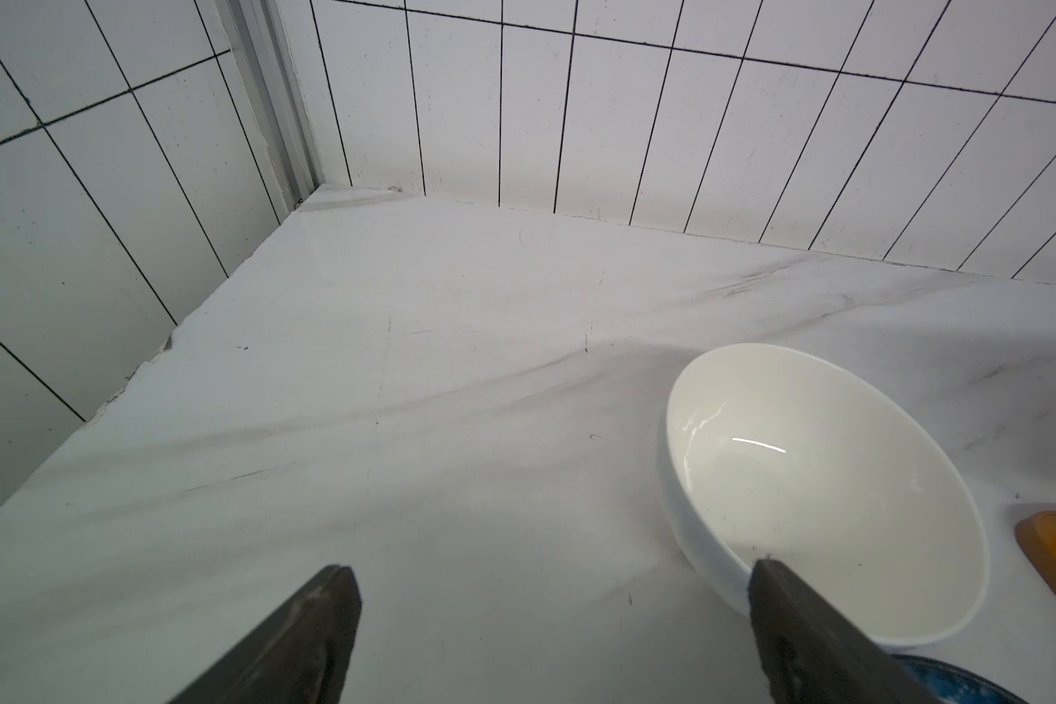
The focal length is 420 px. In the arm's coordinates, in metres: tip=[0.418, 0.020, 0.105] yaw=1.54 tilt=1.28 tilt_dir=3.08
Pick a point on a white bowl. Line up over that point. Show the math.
White bowl: pixel (802, 471)
Spot straight below the gripper: (512, 670)
Gap right in the image ≈ 0.138 m
Gap up in the image ≈ 0.073 m
Image right, in the arm's axes = (cos(yaw), sin(yaw)) = (cos(1.54), sin(1.54)) = (0.031, 1.000)
Image up, in the arm's axes = (-sin(yaw), cos(yaw)) = (-1.000, 0.031)
Move = gap right · image right + gap up · image up = 0.138 · (0.031, 1.000) + 0.073 · (-1.000, 0.031) = (-0.069, 0.140) m
Goal = tip + move = (0.418, 0.020) + (-0.069, 0.140) = (0.349, 0.160) m
Length of the move = √((-0.069)² + 0.140²) = 0.156 m
Already lined up (within 0.02 m)? 0.156 ≥ 0.02, so no
